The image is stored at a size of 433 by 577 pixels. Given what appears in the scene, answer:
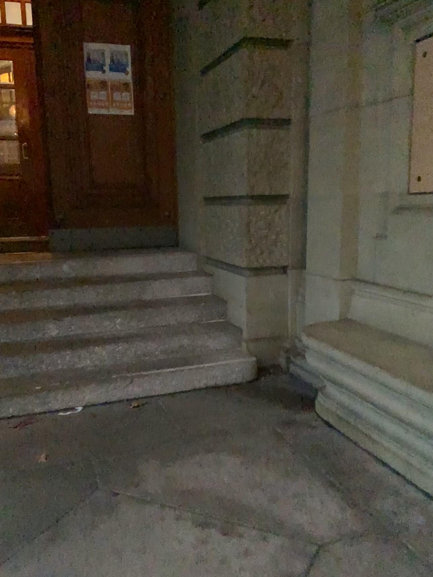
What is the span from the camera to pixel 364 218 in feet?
10.7

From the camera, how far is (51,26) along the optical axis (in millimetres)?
4688

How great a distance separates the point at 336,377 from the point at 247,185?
1.56m

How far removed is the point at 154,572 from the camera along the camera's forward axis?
70.5 inches

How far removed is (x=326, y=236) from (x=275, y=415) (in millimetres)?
1169

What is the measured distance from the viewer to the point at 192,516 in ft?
6.89

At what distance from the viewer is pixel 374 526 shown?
201 cm

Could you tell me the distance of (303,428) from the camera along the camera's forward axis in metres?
2.92

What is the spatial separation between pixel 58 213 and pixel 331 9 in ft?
9.46

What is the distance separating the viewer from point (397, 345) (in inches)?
106

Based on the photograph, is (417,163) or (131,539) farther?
(417,163)

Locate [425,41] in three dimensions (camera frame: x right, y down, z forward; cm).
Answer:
(103, -122, 267)

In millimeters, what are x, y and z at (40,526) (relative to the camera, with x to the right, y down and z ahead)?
(-683, 927, 2062)

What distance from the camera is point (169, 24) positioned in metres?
4.89

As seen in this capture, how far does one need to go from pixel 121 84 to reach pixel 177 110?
1.87ft

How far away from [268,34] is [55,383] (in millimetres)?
2693

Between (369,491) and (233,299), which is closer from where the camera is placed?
(369,491)

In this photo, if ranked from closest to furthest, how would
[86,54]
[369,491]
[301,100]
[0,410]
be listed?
[369,491]
[0,410]
[301,100]
[86,54]

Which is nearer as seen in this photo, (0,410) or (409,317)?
(409,317)

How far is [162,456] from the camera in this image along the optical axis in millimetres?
2617

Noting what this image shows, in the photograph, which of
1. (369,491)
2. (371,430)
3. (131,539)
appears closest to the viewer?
(131,539)

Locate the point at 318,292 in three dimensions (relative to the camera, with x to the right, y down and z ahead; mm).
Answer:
(680, 23, 3565)

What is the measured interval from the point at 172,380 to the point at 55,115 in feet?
9.03
